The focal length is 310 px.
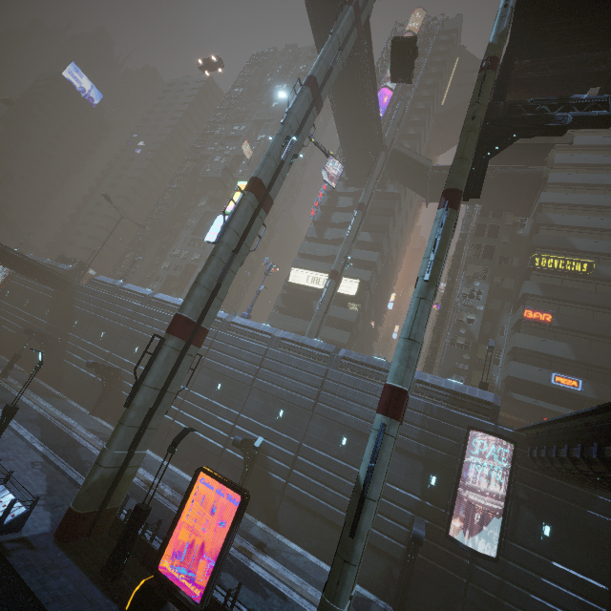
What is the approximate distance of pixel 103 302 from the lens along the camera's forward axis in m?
37.6

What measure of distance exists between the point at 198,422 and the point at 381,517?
53.2ft

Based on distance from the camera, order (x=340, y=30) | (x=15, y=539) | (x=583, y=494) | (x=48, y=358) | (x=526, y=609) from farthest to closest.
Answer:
(x=48, y=358)
(x=340, y=30)
(x=583, y=494)
(x=526, y=609)
(x=15, y=539)

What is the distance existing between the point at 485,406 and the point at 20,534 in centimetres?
2504

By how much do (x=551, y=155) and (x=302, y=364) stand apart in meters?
31.8

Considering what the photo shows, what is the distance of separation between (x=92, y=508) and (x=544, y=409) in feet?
116

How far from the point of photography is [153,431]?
15000mm

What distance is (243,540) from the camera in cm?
1831

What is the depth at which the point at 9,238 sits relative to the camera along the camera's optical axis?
78938 mm

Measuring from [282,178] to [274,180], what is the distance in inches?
43.5

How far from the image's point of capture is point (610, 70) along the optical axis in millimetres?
16953

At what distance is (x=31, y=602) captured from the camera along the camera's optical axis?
9.59 meters

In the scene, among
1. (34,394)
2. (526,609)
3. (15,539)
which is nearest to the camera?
(15,539)

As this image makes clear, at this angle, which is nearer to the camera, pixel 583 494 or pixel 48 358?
pixel 583 494

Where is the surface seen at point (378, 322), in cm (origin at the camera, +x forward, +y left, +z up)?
(5094, -1218, -279)

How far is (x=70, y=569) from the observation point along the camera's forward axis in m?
11.2

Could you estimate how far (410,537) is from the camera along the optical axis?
1634 cm

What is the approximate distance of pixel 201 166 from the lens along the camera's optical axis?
65.9 meters

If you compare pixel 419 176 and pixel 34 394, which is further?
pixel 419 176

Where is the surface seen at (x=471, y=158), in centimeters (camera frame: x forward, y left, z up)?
(1405, -762, 678)

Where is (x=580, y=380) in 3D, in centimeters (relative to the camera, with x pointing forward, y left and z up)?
(2702, -2436, -663)

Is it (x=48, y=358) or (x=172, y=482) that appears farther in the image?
(x=48, y=358)

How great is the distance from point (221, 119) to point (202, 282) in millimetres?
69031
